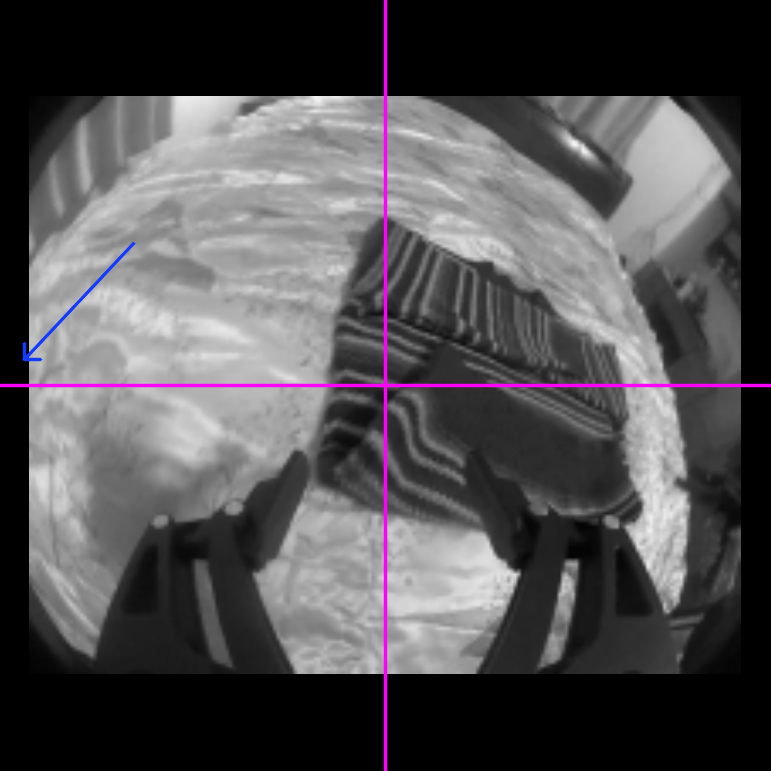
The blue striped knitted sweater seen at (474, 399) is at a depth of twenty-seven centimetres.
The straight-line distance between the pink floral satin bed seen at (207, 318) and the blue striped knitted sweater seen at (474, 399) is twenty-six centimetres.
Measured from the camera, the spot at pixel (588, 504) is twenty-seven centimetres away.
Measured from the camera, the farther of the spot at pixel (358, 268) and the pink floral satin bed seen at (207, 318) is the spot at pixel (358, 268).
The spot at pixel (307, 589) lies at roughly fourteen centimetres from the camera.
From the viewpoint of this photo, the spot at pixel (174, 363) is seventeen centimetres away.
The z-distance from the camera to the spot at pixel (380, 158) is forty-seven centimetres.
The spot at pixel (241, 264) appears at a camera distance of twenty-three centimetres.
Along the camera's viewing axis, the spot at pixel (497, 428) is twenty-six centimetres out.
